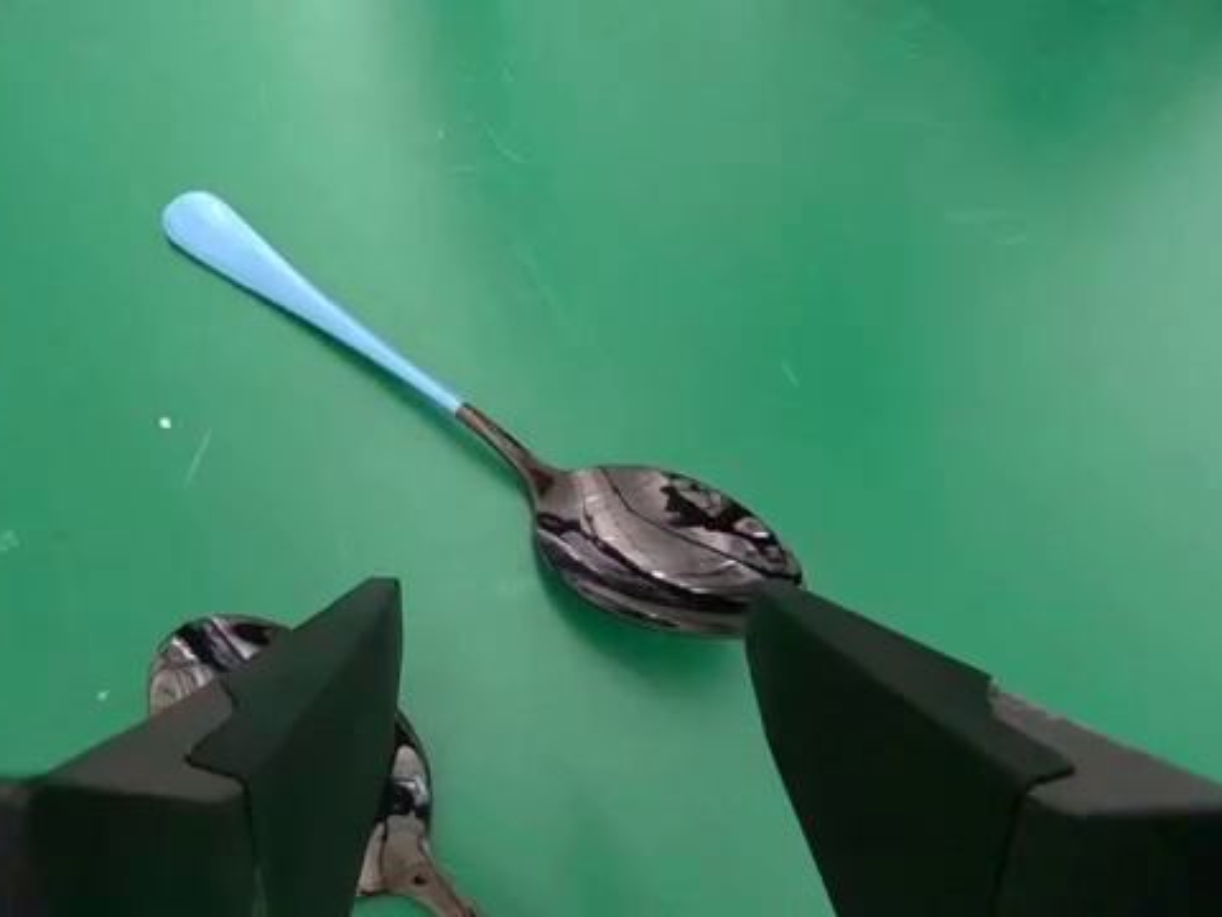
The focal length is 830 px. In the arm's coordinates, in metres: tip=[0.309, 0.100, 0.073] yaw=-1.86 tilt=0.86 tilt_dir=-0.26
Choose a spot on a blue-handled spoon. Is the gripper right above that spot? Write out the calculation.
Blue-handled spoon: pixel (444, 406)
Spot straight below the gripper: (559, 723)
Gap right in the image ≈ -0.027 m
Gap up in the image ≈ 0.077 m
Image right, in the arm's axes = (cos(yaw), sin(yaw)) = (cos(-1.86), sin(-1.86)) = (-0.285, -0.958)
Image up, in the arm's axes = (-sin(yaw), cos(yaw)) = (0.958, -0.285)
Move = gap right × image right + gap up × image up = -0.027 × (-0.285, -0.958) + 0.077 × (0.958, -0.285) = (0.081, 0.004) m
Goal = tip + move = (0.309, 0.100) + (0.081, 0.004) = (0.390, 0.104) m
Distance to move = √(0.081² + 0.004²) = 0.081 m
Lined up (within 0.02 m)? 0.081 ≥ 0.02, so no
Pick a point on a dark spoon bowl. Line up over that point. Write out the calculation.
Dark spoon bowl: pixel (197, 653)
Spot straight below the gripper: (559, 723)
Gap right in the image ≈ -0.068 m
Gap up in the image ≈ 0.006 m
Image right, in the arm's axes = (cos(yaw), sin(yaw)) = (cos(-1.86), sin(-1.86)) = (-0.285, -0.958)
Image up, in the arm's axes = (-sin(yaw), cos(yaw)) = (0.958, -0.285)
Move = gap right × image right + gap up × image up = -0.068 × (-0.285, -0.958) + 0.006 × (0.958, -0.285) = (0.025, 0.063) m
Goal = tip + move = (0.309, 0.100) + (0.025, 0.063) = (0.334, 0.163) m
Distance to move = √(0.025² + 0.063²) = 0.068 m
Lined up before the move (within 0.02 m)? 0.068 ≥ 0.02, so no
